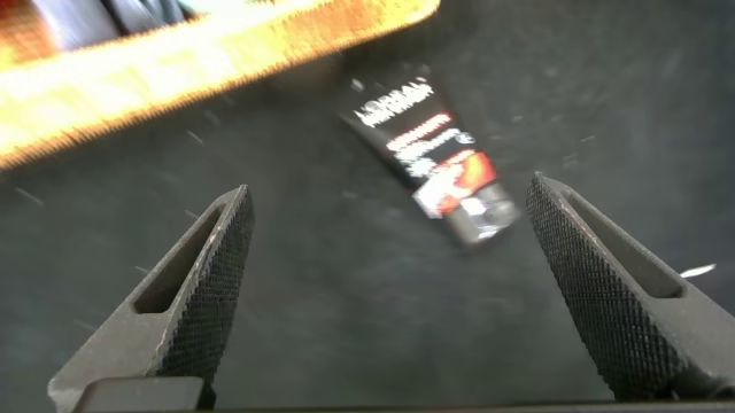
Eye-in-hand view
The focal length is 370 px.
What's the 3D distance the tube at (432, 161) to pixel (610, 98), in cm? Approx. 17.8 cm.
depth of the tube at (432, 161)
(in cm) Approx. 23.8 cm.
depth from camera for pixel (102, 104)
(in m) Approx. 0.208 m.
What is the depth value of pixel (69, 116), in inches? Approx. 8.1 in.
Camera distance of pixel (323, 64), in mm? Approx. 263 mm.
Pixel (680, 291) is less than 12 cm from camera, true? Yes.
